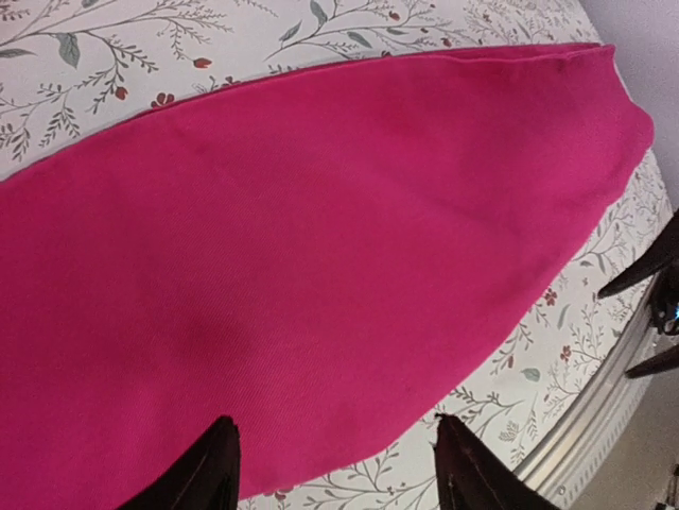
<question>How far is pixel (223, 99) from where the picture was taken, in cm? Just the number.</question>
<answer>19.6</answer>
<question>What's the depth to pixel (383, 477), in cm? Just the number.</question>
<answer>21.6</answer>
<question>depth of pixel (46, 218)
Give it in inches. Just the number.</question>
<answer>6.1</answer>
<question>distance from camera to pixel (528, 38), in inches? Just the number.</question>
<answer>13.7</answer>
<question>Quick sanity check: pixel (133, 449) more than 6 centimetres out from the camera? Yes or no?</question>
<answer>Yes.</answer>
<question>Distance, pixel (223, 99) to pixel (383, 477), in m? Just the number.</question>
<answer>0.267</answer>
